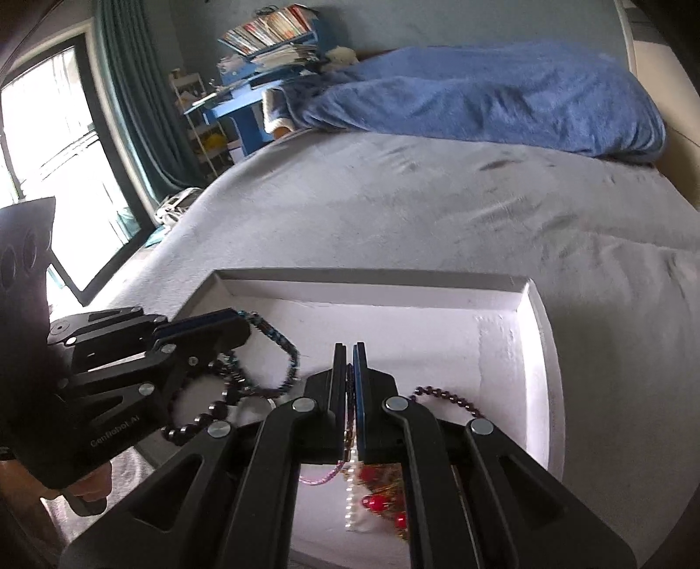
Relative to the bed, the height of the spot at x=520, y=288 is 3.3 centimeters.
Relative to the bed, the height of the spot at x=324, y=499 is 0.0 centimeters.
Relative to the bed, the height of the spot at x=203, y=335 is 8.3 centimeters.
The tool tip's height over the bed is 5.6 centimeters.
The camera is 16.9 centimeters above the bed.
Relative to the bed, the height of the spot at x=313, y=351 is 0.0 centimeters.
